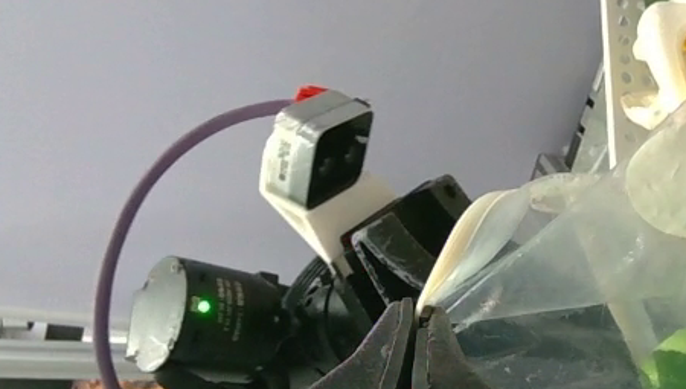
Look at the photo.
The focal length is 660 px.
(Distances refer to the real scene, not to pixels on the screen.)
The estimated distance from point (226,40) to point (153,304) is 37.2 centimeters.
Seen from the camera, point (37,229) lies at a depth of 73.4 centimeters.
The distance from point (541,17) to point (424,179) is 21.0 centimeters.
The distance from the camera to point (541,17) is 64.8 centimeters.
